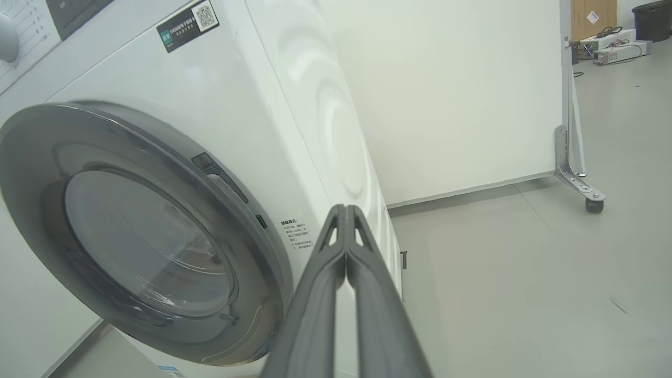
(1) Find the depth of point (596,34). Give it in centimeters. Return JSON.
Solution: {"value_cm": 198.9}
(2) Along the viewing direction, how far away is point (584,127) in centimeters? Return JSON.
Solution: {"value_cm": 111.3}
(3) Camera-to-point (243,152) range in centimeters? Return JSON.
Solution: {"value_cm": 27.8}
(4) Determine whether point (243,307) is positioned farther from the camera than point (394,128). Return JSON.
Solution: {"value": false}
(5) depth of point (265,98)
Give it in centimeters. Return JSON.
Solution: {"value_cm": 25.3}
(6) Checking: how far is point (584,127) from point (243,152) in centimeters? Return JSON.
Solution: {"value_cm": 150.1}
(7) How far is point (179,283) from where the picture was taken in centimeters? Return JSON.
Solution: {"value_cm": 46.7}
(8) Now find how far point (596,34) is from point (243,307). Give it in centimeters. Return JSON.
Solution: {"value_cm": 315.3}
